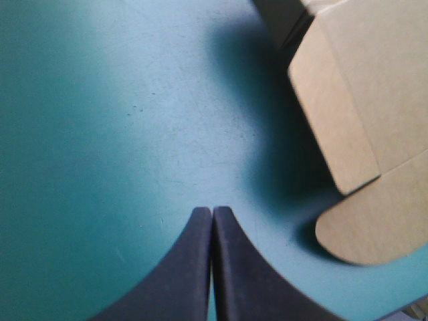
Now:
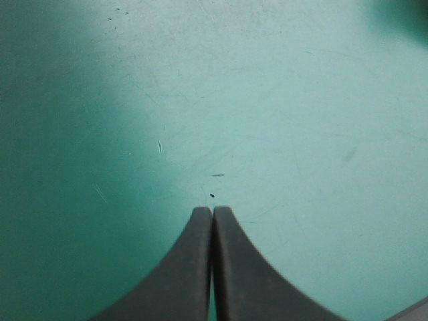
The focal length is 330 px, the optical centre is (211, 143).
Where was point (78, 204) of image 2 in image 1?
[103, 263]
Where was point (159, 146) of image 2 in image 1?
[162, 221]
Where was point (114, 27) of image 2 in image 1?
[132, 122]
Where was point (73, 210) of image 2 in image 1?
[100, 267]
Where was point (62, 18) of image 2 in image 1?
[92, 111]
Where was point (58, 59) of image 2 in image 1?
[89, 146]
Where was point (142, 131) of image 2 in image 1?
[150, 208]
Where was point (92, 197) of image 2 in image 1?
[113, 258]
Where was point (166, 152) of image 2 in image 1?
[166, 226]
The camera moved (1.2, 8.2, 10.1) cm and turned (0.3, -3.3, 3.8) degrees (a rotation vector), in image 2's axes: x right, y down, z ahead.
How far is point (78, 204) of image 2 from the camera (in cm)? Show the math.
Same point in image 1: (103, 263)
Lens distortion: small
Without the rotation = (103, 263) rotated by (-0.3, 3.3, -3.8) degrees = (132, 269)
Parallax in y = 269 - 204 = 65 px
Pixels from centre = 269 - 143 = 126 px
Depth = (focal length * move down - pixels from centre * move ahead) / parallax = (330 * 8.2 - 126 * 10.1) / 65 = (2706 - 1272.6) / 65 = 1433.4 / 65 = 22.1 cm
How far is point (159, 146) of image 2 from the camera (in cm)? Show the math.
Same point in image 1: (162, 221)
Lens distortion: small
Without the rotation = (162, 221) rotated by (-0.3, 3.3, -3.8) degrees = (187, 225)
Parallax in y = 225 - 146 = 79 px
Pixels from centre = 225 - 143 = 82 px
Depth = (focal length * move down - pixels from centre * move ahead) / parallax = (330 * 8.2 - 82 * 10.1) / 79 = (2706 - 828.2) / 79 = 1877.8 / 79 = 23.8 cm
